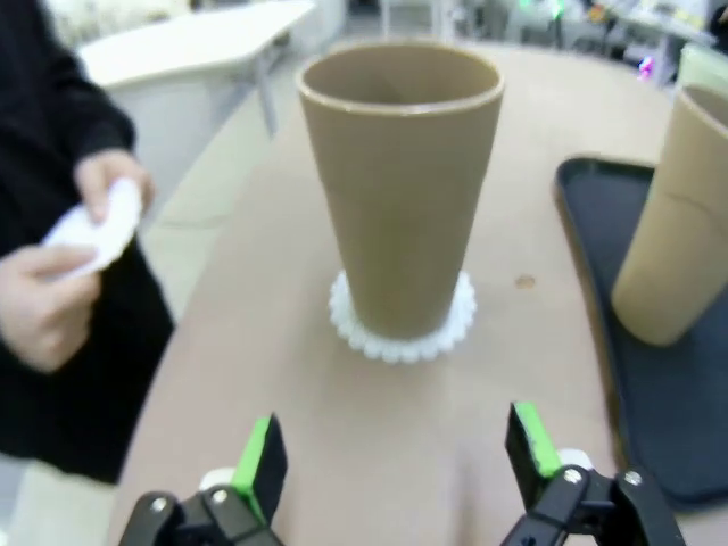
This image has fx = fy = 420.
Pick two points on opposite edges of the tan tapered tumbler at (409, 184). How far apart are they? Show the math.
Actual size ~ 7.2 cm
Endpoints: (328, 204), (487, 166)
Size in pixels = sqrt((487 - 328)**2 + (204 - 166)**2) = 163 px
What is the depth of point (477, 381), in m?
0.235
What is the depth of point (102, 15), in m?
3.299
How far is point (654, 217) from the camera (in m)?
0.194
